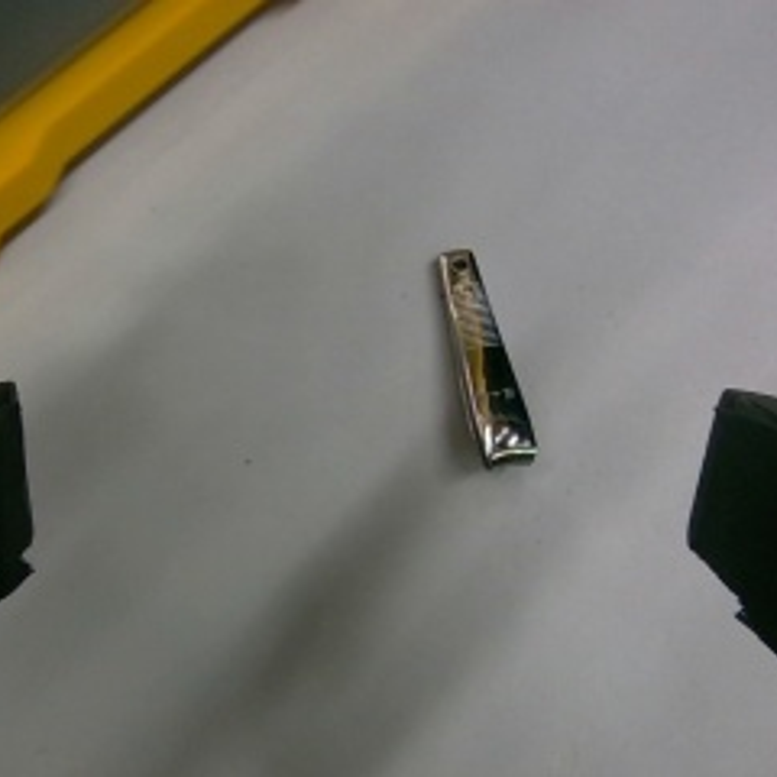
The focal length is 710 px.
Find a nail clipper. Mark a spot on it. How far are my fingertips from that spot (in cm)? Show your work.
Where the fingertips would meet: at (354, 435), depth: about 11.4 cm
Nail clipper: at (484, 360), depth: about 16.5 cm
Ahead = object depth - fingertip depth = 16.5 - 11.4 = 5.1 cm
Right of the fingertips: about 3.5 cm
Down from the fingertips: about -1.4 cm
Total distance = sqrt(ahead^2 + right^2 + down^2) = sqrt(5.1^2 + 3.5^2 + (-1.4)^2) = 6.3 cm
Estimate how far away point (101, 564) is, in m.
0.163
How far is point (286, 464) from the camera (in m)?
0.169
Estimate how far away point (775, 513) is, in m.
0.079
